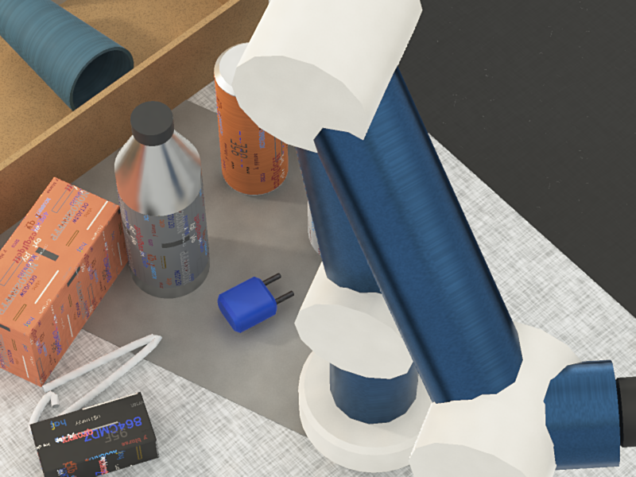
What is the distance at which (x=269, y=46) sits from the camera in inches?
45.14

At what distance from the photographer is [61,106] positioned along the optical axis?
1681 mm

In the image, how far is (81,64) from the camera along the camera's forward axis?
1.608 m

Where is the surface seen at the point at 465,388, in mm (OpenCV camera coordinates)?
(87, 88, 1208)

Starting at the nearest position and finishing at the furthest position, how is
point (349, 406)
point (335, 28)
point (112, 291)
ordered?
point (335, 28)
point (349, 406)
point (112, 291)

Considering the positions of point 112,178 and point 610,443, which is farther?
point 112,178

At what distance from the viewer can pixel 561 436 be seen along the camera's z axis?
3.980ft

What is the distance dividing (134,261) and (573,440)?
45.9cm

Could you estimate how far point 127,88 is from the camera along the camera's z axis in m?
1.612

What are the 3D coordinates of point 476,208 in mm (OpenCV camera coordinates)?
(125, -24, 1626)

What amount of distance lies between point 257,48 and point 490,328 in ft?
0.708

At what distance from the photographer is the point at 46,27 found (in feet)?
5.372

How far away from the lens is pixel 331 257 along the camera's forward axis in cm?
131.8

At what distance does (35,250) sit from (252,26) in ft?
0.971

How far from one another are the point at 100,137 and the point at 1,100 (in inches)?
4.28

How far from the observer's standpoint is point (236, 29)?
1673 mm

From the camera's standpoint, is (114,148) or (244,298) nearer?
(244,298)

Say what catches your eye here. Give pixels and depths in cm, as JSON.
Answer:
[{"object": "plug", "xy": [250, 303], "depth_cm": 155.1}, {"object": "bottle", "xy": [162, 205], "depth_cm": 147.6}]
